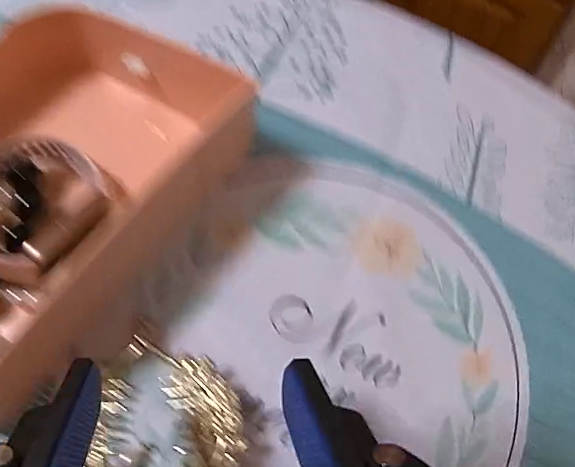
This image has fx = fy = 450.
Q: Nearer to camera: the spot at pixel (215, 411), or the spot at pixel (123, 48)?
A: The spot at pixel (215, 411)
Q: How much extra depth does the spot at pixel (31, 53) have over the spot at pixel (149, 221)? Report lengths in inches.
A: Approx. 1.5 inches
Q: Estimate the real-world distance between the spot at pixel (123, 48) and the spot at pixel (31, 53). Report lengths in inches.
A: Approx. 2.0 inches
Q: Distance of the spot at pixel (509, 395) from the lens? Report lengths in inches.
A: Approx. 7.0 inches
